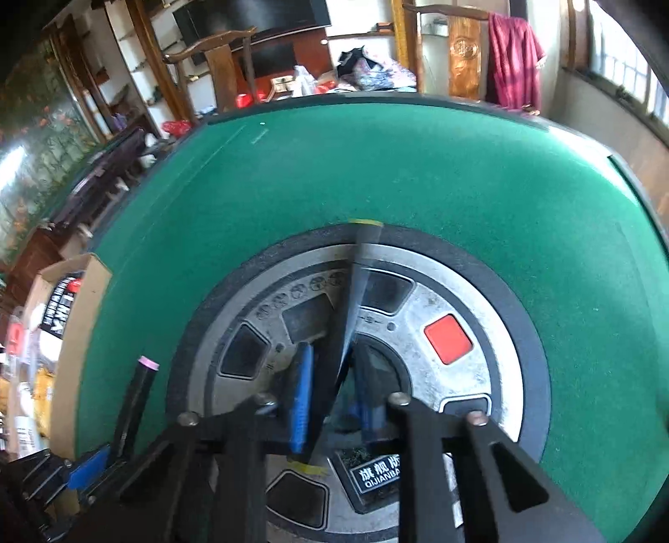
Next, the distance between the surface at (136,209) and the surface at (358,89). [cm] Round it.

about 157 cm

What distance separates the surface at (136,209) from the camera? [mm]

about 296 mm

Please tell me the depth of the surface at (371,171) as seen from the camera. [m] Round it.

about 0.23 m

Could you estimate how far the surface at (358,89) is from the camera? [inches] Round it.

about 51 in

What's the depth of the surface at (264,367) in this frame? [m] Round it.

about 0.14 m

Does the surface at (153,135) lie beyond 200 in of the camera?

no

